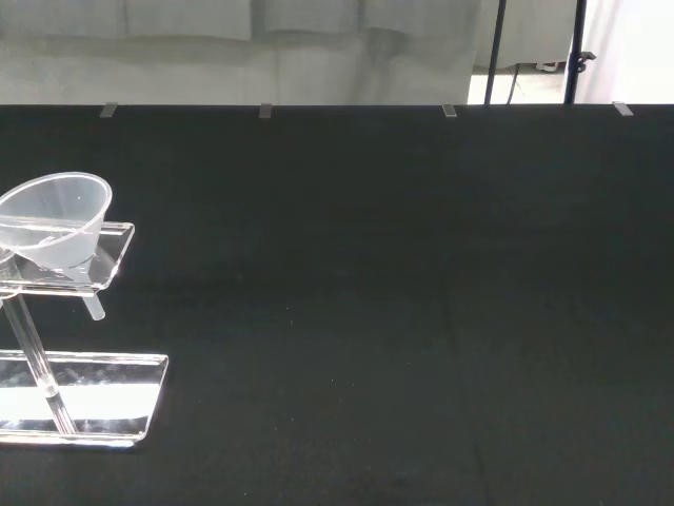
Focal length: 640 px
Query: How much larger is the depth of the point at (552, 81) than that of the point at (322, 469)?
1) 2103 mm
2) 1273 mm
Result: 1
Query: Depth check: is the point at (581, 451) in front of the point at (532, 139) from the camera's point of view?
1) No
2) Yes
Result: 2
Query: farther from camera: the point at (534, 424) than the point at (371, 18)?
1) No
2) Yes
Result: 1
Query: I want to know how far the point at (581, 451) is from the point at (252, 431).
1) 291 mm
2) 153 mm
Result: 1
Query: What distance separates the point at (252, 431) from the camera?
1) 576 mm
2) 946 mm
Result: 1
